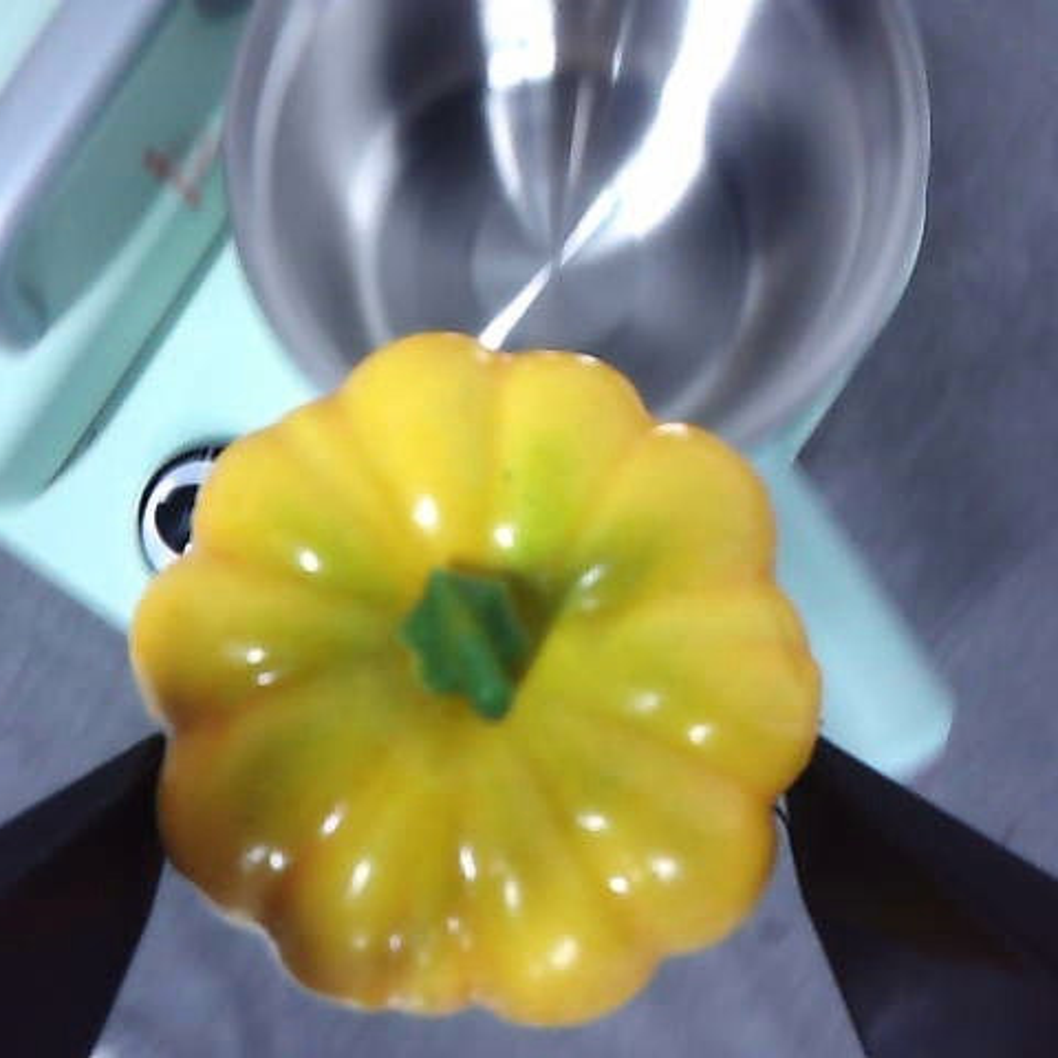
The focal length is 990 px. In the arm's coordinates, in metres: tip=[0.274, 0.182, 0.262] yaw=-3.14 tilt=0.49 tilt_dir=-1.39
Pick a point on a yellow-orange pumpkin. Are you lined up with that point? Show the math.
Yellow-orange pumpkin: at (481, 684)
Spot straight below the gripper: (484, 764)
Offset right in the image ~ 0.002 m
Offset up in the image ~ 0.012 m
Image right, in the arm's axes = (cos(yaw), sin(yaw)) = (cos(-3.14), sin(-3.14)) = (-1.000, -0.002)
Image up, in the arm's axes = (-sin(yaw), cos(yaw)) = (0.002, -1.000)
Move = offset right * image right + offset up * image up = 0.002 * (-1.000, -0.002) + 0.012 * (0.002, -1.000) = (-0.002, -0.012) m
Goal = tip + move = (0.274, 0.182) + (-0.002, -0.012) = (0.272, 0.170) m
Length of the move = sqrt((-0.002)**2 + (-0.012)**2) = 0.012 m
Lined up (within 0.02 m)? 0.012 < 0.02, so yes
